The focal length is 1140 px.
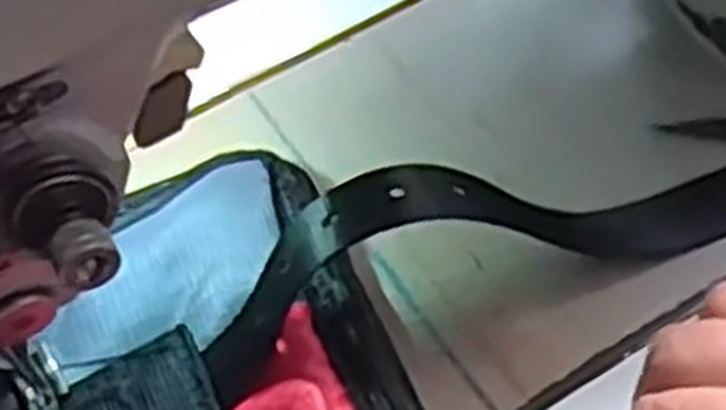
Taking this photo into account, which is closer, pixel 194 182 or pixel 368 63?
pixel 194 182

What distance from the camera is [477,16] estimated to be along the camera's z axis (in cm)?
43.7

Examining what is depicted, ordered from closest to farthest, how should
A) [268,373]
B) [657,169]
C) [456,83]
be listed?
[268,373] → [657,169] → [456,83]

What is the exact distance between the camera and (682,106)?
0.394m

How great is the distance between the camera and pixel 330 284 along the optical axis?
1.191ft

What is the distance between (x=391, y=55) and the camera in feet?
1.429

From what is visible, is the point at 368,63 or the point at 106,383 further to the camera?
the point at 368,63

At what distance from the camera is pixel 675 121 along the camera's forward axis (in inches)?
15.40

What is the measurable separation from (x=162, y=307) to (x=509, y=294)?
0.108 metres

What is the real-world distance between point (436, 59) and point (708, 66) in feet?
0.329

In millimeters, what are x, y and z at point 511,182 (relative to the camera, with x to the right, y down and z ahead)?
(51, -8, 389)

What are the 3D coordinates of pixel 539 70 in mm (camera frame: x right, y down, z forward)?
(65, -49, 416)

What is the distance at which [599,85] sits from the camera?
16.01 inches

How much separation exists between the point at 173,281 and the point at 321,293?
1.83 inches

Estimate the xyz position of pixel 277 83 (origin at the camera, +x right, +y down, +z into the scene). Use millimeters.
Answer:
(-32, -45, 438)

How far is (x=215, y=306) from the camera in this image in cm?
36.6

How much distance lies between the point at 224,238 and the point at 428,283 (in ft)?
0.219

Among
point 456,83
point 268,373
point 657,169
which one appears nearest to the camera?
point 268,373

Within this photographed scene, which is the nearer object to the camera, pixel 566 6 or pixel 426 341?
pixel 426 341

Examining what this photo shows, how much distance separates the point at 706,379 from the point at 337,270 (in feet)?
0.460

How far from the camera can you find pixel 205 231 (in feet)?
1.219

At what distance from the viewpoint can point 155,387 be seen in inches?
13.86

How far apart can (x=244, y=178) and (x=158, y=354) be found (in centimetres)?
6.2
